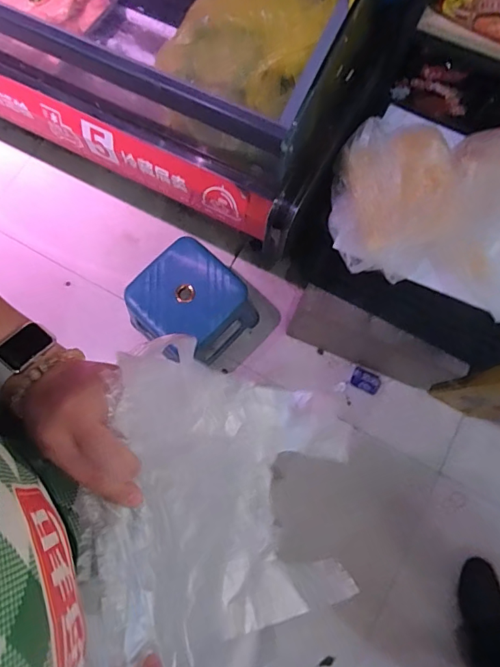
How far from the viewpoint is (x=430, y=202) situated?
77.9 cm

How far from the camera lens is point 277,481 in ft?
4.164

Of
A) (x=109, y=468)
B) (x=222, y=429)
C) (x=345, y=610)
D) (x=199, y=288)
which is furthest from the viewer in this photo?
(x=345, y=610)

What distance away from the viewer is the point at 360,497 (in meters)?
1.288

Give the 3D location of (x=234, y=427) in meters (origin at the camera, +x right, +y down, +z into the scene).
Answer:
(-0.019, 0.099, 0.478)

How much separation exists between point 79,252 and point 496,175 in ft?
3.723

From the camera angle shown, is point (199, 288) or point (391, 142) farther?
point (199, 288)

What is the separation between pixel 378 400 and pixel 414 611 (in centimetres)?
53.3

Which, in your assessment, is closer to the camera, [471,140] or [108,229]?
[471,140]

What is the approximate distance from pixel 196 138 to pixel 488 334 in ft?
2.218

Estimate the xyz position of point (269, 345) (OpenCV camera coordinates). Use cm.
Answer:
(5.3, 3.1, 131.2)

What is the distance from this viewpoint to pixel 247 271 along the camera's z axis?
136.7 centimetres

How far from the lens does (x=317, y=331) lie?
3.741 ft

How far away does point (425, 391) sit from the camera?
4.224 ft

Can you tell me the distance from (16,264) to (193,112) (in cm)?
96.9

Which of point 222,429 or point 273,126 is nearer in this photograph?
point 222,429

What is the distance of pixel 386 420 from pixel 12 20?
4.088ft

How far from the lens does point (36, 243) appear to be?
139.5 cm

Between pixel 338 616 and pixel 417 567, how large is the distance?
24.6 centimetres

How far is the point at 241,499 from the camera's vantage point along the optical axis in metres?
0.471

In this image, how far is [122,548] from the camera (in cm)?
31.4

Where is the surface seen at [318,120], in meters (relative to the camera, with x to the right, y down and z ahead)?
(0.116, -0.371, 0.766)

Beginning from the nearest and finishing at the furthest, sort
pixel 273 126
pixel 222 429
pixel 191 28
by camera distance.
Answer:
pixel 222 429
pixel 273 126
pixel 191 28
